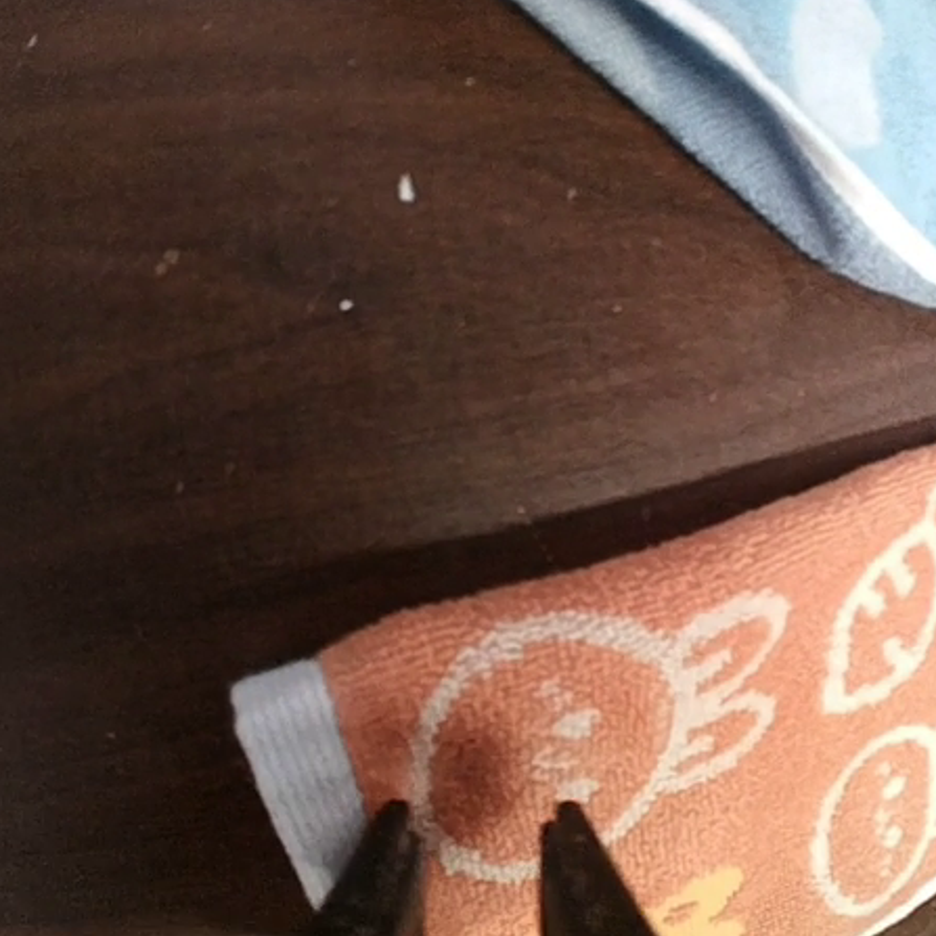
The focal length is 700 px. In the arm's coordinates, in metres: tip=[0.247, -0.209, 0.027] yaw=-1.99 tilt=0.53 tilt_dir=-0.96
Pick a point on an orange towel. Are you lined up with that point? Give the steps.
Orange towel: pixel (798, 706)
Spot straight below the gripper: (469, 813)
Offset right in the picture: about 0.066 m
Offset up in the picture: about 0.007 m
Picture right, in the arm's axes = (cos(yaw), sin(yaw)) = (cos(-1.99), sin(-1.99)) = (-0.407, -0.913)
Picture up, in the arm's axes = (-sin(yaw), cos(yaw)) = (0.913, -0.407)
Move = offset right * picture right + offset up * picture up = 0.066 * (-0.407, -0.913) + 0.007 * (0.913, -0.407) = (-0.020, -0.063) m
New position = tip + move = (0.247, -0.209) + (-0.020, -0.063) = (0.227, -0.272) m
Length of the move = sqrt((-0.020)^2 + (-0.063)^2) = 0.066 m
Lined up (within 0.02 m)? 0.066 >= 0.02, so no
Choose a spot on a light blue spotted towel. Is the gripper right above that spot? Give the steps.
Light blue spotted towel: pixel (830, 74)
Spot straight below the gripper: (469, 813)
Offset right in the picture: about 0.075 m
Offset up in the picture: about 0.134 m
Picture right, in the arm's axes = (cos(yaw), sin(yaw)) = (cos(-1.99), sin(-1.99)) = (-0.407, -0.913)
Picture up, in the arm's axes = (-sin(yaw), cos(yaw)) = (0.913, -0.407)
Move = offset right * picture right + offset up * picture up = 0.075 * (-0.407, -0.913) + 0.134 * (0.913, -0.407) = (0.092, -0.123) m
New position = tip + move = (0.247, -0.209) + (0.092, -0.123) = (0.339, -0.332) m
Length of the move = sqrt(0.092^2 + (-0.123)^2) = 0.154 m
Lined up (within 0.02 m)? 0.154 >= 0.02, so no
